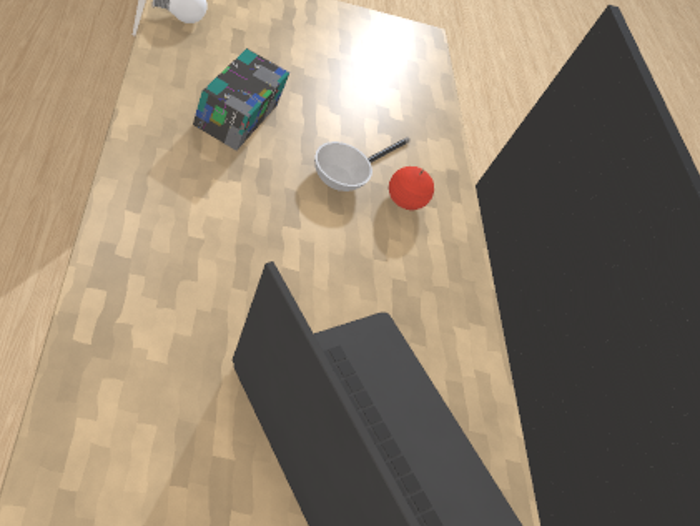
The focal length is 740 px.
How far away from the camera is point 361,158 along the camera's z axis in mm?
1040

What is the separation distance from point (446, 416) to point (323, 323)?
0.17 metres

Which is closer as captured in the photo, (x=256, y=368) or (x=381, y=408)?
(x=256, y=368)

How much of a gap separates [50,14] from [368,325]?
6.633ft

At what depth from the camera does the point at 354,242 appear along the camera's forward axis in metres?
0.98

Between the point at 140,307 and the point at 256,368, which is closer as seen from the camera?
the point at 256,368

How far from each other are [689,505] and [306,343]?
24.72 inches

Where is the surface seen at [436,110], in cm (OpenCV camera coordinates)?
(14.0, -24.6, 121.1)

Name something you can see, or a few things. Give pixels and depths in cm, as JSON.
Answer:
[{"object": "laptop", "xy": [361, 488], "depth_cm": 61.4}, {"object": "box", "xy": [240, 99], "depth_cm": 96.3}, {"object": "bowl", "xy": [341, 167], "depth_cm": 104.8}, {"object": "bulb", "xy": [183, 4], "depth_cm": 108.3}]

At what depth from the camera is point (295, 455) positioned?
2.357 ft

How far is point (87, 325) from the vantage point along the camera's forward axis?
769 millimetres

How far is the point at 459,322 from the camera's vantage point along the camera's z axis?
96.4 centimetres

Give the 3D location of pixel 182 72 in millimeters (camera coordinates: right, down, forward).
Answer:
(-246, -281, 1053)

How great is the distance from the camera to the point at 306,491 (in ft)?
2.36

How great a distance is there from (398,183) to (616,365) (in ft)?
1.44

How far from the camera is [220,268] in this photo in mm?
875

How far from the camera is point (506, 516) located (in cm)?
81.8
